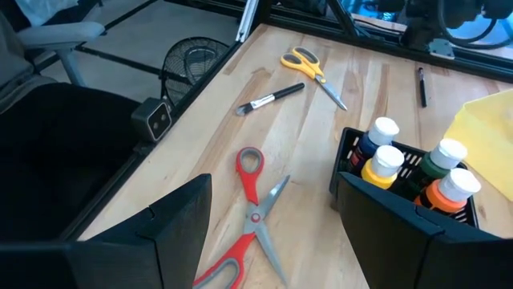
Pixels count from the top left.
the blue paint bottle at x=380, y=136 side relative to gripper (left/right):
Right.
the yellow paint bottle at x=381, y=167 side relative to gripper (left/right):
Right.
depth at the blue paint bottle at x=380, y=136:
11.3 inches.
vertical end effector jog to the red scissors in wrist frame:
5.6 inches down.
L/R offset from the fingertips to the red scissors:
0.4 inches to the left.
